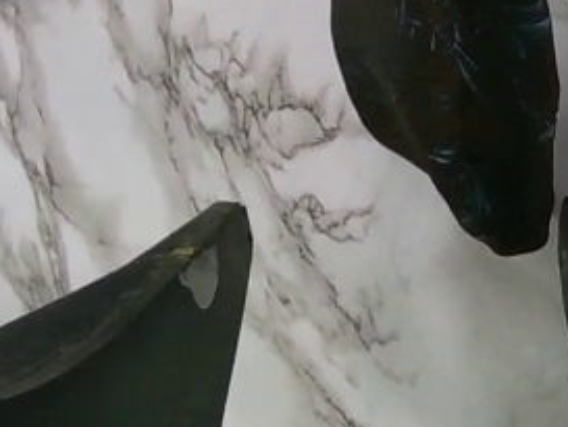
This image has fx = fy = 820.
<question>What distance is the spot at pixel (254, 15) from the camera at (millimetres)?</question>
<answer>It's 243 millimetres away.</answer>
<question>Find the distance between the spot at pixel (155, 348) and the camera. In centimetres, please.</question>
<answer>I'd say 10.8 centimetres.</answer>
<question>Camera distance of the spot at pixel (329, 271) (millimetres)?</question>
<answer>Maybe 224 millimetres.</answer>
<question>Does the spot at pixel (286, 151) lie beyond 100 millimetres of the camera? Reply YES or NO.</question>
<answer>YES</answer>
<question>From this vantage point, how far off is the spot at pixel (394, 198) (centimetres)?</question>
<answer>About 20.5 centimetres.</answer>
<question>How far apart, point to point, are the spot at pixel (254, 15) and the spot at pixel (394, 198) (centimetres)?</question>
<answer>Around 7.6 centimetres, point to point.</answer>
